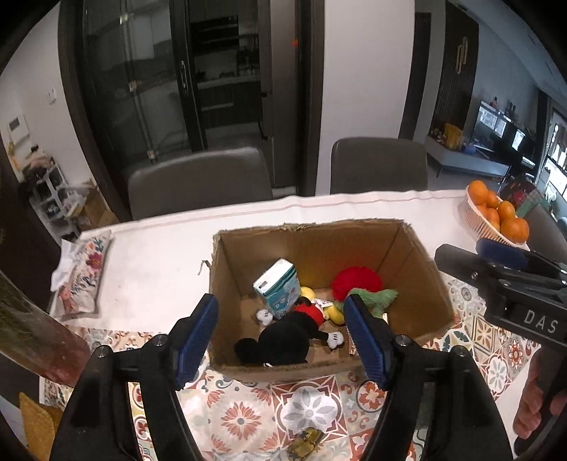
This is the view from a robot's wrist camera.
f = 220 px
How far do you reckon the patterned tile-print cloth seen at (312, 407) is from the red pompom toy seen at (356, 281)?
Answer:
0.189 metres
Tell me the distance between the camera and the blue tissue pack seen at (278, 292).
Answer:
0.258 metres
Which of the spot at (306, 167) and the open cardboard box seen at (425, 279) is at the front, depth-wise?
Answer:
the open cardboard box seen at (425, 279)
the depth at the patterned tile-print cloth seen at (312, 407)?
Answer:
0.229 metres
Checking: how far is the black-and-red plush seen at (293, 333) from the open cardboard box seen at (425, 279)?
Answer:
0.168 metres
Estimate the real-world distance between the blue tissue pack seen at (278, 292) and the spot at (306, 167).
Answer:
1.268 metres
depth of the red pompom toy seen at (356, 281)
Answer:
0.289 metres
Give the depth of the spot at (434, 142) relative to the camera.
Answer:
1.886 metres
